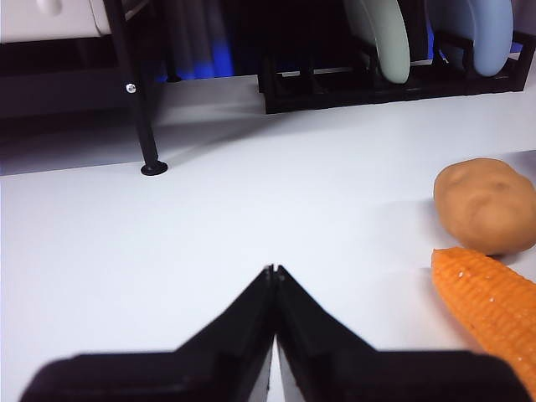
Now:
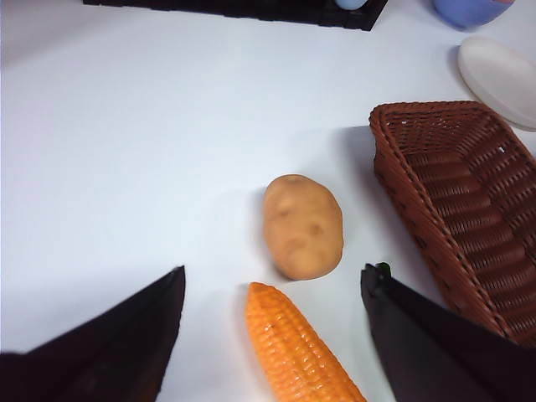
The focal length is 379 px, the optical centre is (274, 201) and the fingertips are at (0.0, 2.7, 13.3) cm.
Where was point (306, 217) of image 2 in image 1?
[484, 177]
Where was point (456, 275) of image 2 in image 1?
out of view
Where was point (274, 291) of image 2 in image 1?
[462, 249]
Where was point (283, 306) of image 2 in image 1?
[477, 255]
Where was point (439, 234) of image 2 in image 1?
out of view
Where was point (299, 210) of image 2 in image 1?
[475, 174]
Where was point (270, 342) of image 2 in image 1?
[469, 285]
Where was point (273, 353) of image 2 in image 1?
[475, 295]
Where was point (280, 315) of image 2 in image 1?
[475, 260]
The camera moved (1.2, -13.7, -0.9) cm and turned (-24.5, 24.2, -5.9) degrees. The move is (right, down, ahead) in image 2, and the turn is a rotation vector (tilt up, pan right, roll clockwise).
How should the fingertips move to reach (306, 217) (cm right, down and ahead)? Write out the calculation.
In image 1: (484, 177)
Lens distortion: small
With the camera's turn undone = (484, 177) rotated by (24.5, -24.2, 5.9) degrees = (325, 27)
Shift in y = 27 − 217 = -190 px
Pixels from centre = 27 − 201 = -174 px
Depth = (focal length × move down − pixels from centre × move ahead) / shift = (379 × (-13.7) − (-174) × (-0.9)) / (-190) = (-5192.3 − 156.6) / (-190) = -5348.9 / (-190) = 28.2 cm
Right of the camera = (x − centre x) × depth / focal length = (306 − 274) × 28.2 / 379 = 2.4 cm
Down from the camera = (y − centre y) × depth / focal length = (217 − 201) × 28.2 / 379 = 1.2 cm
From the fingertips = (right, down, depth) − fingertips = (2.4, 1.2, 28.2) − (0.0, 2.7, 13.3) = (2.4, -1.5, 14.9) cm
Between the fingers? no
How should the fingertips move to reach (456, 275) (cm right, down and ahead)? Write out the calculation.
In image 1: out of view, so can't triangulate
Depth ≈ 29.3 cm
Right of the camera ≈ 13.9 cm
Down from the camera ≈ 5.6 cm
From the fingertips = (right, down, depth) − fingertips = (13.9, 5.6, 29.3) − (0.0, 2.7, 13.3) = (13.9, 2.9, 16.0) cm
Between the fingers? no
